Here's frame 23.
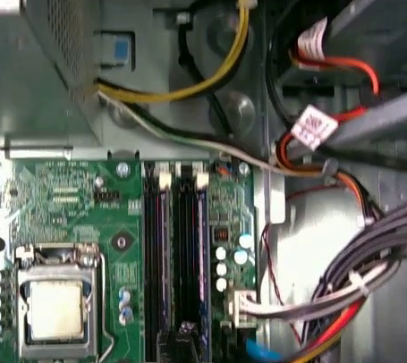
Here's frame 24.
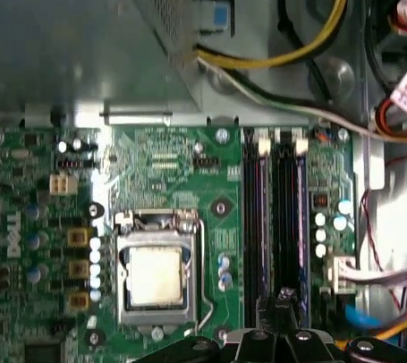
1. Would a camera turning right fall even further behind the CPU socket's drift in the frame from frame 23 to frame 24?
No
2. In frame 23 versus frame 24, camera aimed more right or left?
Right
